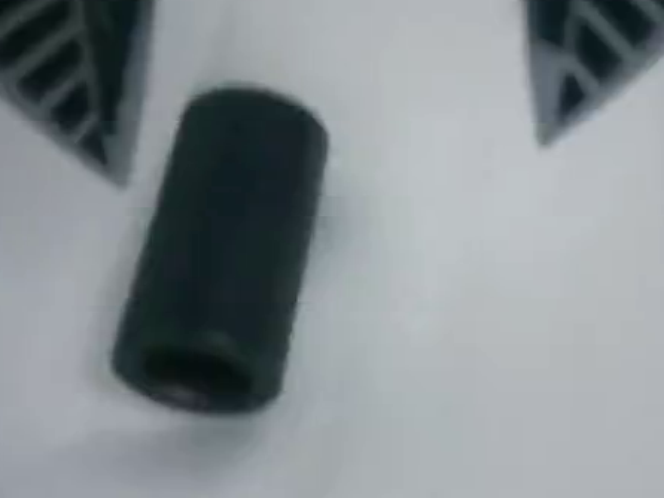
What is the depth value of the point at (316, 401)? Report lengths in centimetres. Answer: 19.8 centimetres.
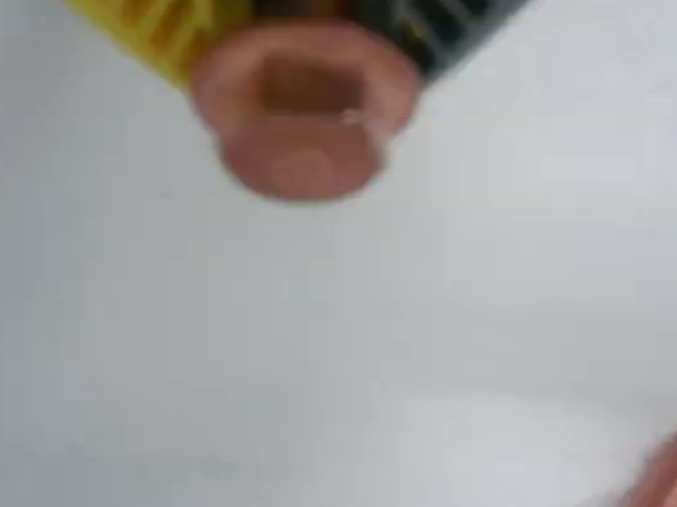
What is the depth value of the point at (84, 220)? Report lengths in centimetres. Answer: 18.9 centimetres.
